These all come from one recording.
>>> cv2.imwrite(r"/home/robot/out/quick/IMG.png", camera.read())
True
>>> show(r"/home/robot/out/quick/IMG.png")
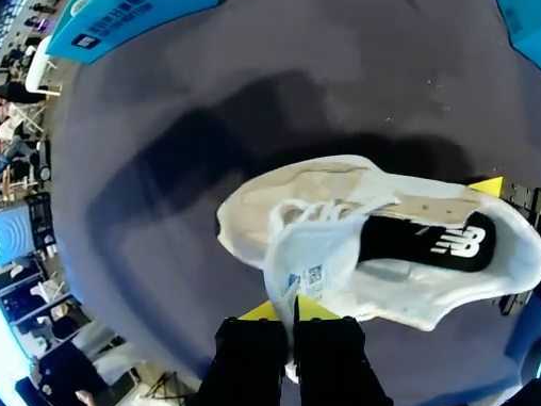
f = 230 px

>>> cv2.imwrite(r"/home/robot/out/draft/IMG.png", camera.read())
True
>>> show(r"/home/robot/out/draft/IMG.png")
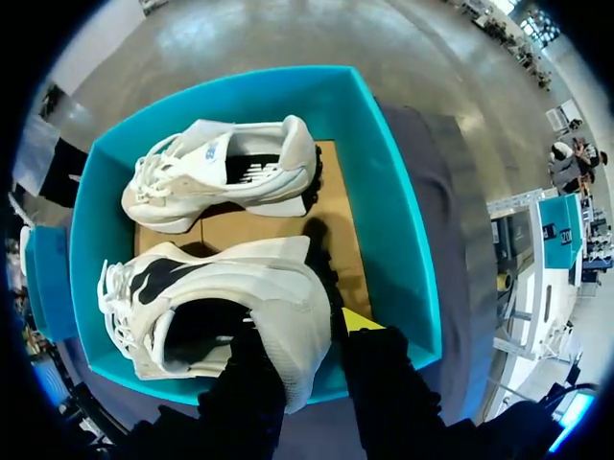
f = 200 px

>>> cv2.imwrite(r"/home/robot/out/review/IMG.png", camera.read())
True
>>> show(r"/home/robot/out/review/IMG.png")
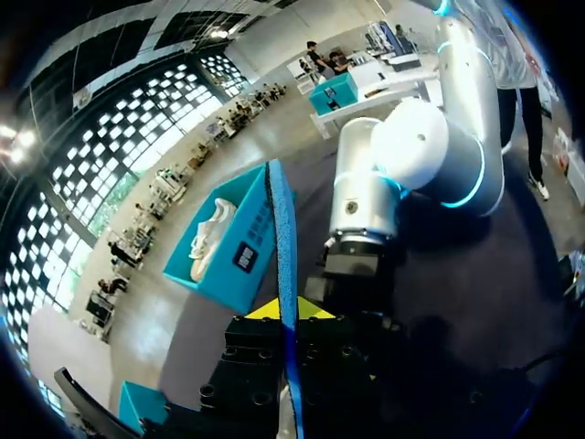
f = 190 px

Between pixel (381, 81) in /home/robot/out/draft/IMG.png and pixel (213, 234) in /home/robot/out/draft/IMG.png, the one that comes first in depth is pixel (213, 234) in /home/robot/out/draft/IMG.png.
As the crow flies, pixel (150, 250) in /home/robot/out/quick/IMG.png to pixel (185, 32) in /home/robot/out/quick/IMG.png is 31.9 cm.
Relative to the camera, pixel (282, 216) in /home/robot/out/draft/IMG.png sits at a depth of 26.9 cm.
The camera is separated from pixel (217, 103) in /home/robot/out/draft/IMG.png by 16.2 cm.
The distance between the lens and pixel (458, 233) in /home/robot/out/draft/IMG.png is 31.0 cm.
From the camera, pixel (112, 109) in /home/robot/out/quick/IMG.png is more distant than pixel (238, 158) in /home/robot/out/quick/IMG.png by 5.5 cm.
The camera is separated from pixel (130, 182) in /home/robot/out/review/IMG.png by 544.0 cm.
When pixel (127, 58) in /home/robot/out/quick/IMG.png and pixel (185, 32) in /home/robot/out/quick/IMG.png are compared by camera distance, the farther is pixel (127, 58) in /home/robot/out/quick/IMG.png.
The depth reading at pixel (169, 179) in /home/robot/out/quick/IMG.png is 26.7 cm.
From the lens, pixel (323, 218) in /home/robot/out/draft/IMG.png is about 27.9 cm away.
